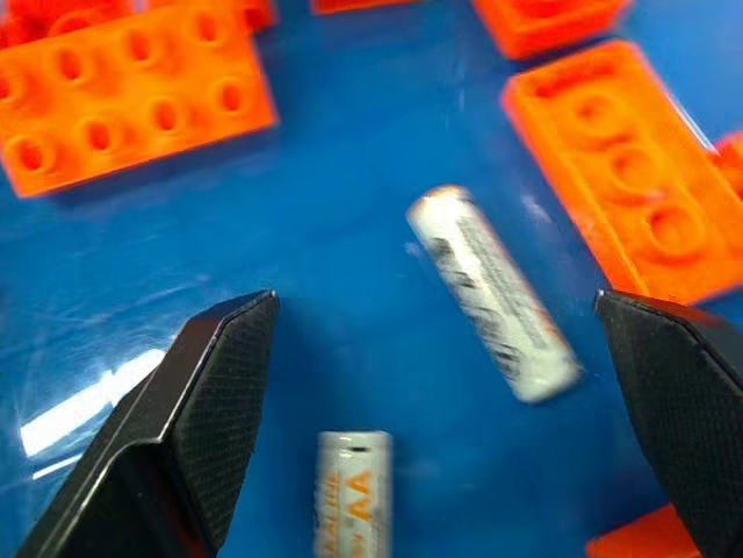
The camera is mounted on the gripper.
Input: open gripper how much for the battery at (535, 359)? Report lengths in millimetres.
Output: My estimate is 15 millimeters.
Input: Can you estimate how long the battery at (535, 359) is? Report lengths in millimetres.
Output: I'd put the battery at (535, 359) at 51 millimeters.
